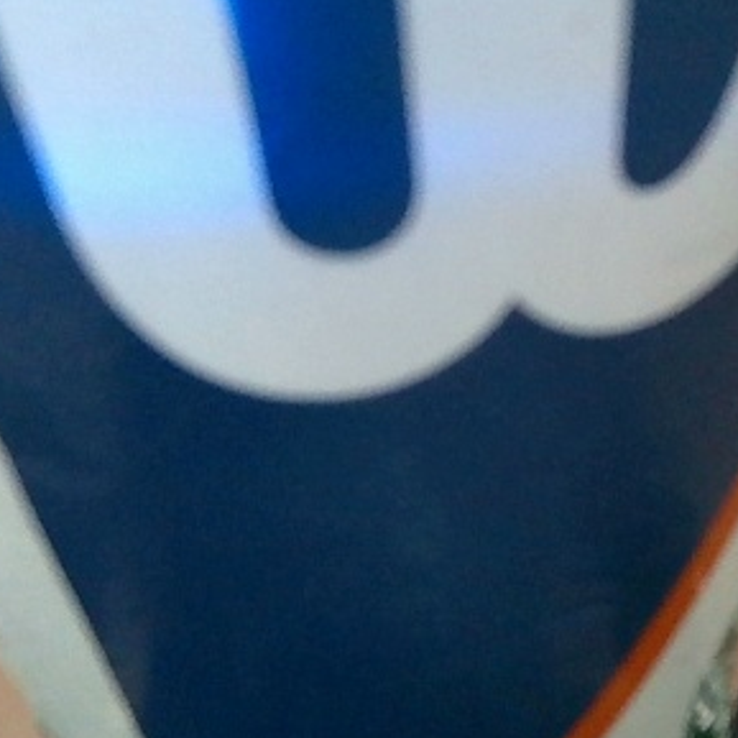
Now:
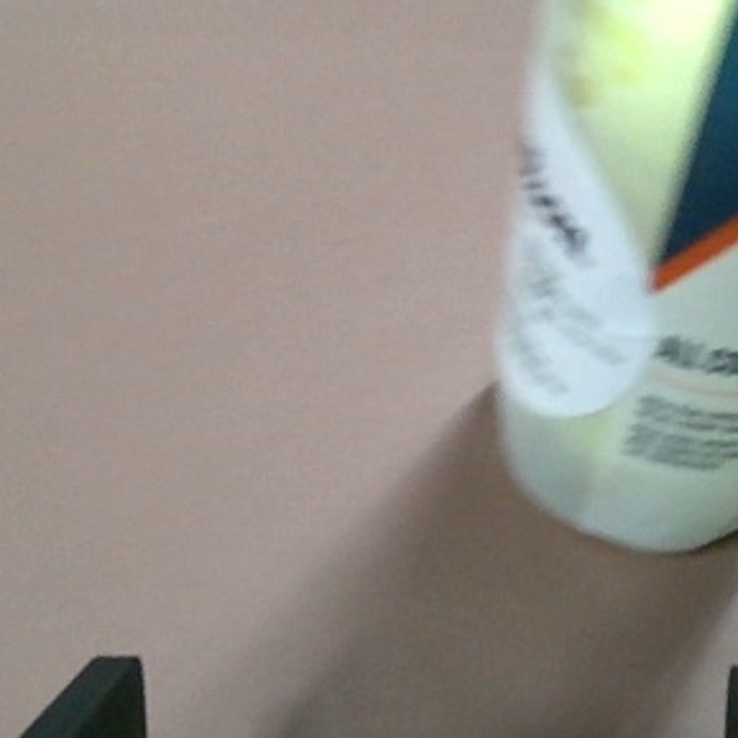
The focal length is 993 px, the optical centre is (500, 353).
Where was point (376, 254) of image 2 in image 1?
hidden
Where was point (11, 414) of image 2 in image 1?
out of view
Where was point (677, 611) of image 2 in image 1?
out of view
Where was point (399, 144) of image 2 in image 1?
hidden
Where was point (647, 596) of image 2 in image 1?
out of view
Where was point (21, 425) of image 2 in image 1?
out of view
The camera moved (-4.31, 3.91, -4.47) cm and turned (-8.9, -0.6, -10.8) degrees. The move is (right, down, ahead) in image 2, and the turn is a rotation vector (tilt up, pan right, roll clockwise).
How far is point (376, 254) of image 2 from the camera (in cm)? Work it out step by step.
Same point in image 1: hidden, so can't triangulate
Depth ≈ 27.1 cm
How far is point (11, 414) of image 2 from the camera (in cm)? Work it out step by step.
Same point in image 1: out of view, so can't triangulate
Depth ≈ 22.8 cm
